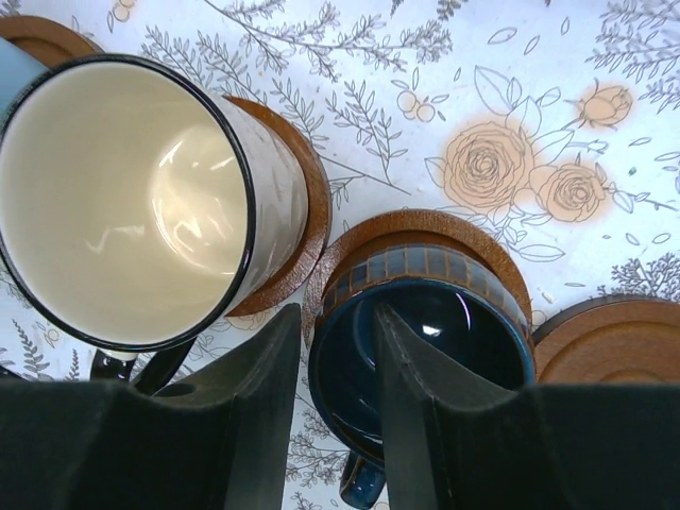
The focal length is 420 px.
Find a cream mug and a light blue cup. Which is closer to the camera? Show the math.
Cream mug: at (154, 204), depth ≈ 20.3 cm
Light blue cup: at (19, 68), depth ≈ 17.5 cm
Depths: 17.5 < 20.3
Answer: light blue cup
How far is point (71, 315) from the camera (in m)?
0.136
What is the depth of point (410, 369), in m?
0.087
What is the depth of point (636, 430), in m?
0.032
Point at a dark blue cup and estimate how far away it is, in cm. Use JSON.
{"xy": [499, 350], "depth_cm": 16.6}
